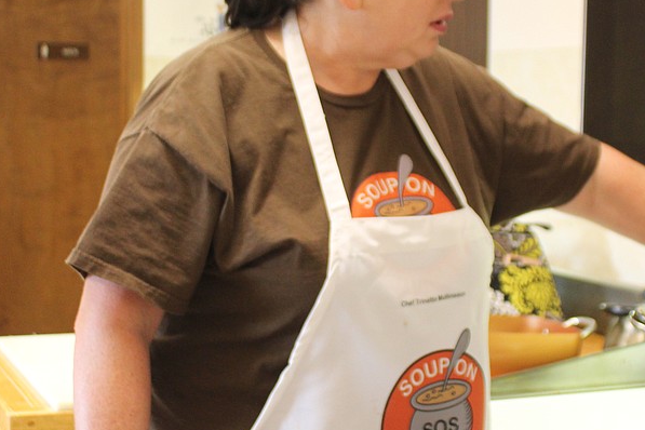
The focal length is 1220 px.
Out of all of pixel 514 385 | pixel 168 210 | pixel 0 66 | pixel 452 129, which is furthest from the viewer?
pixel 0 66

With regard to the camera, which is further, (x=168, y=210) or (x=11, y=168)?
(x=11, y=168)

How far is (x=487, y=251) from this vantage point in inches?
55.6

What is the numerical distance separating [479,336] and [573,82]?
4.33 feet

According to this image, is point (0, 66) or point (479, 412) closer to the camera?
point (479, 412)

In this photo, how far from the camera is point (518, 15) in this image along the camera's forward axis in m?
2.82

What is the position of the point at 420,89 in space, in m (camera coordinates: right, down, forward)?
(0.12, -0.15, 1.43)

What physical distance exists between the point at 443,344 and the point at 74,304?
12.2 feet

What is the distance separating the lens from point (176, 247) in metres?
1.22

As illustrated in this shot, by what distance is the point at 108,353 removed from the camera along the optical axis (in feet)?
4.03

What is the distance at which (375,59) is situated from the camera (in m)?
1.35

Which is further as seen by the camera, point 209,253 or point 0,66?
point 0,66

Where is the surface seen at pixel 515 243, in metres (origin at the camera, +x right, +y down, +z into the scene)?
(0.39, 0.06, 2.45)

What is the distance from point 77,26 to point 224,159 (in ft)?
12.2

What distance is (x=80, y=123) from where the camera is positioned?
4.83 meters

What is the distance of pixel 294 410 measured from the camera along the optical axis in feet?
4.18

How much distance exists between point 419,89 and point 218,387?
0.42m

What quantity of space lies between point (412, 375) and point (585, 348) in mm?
1115

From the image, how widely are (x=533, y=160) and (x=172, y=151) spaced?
1.64 ft

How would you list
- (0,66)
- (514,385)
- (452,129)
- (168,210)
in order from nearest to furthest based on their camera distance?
(168,210) → (452,129) → (514,385) → (0,66)

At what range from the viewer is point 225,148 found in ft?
4.10

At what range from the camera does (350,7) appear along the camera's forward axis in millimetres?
1326

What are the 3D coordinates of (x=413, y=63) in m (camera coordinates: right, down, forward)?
(0.10, -0.17, 1.36)
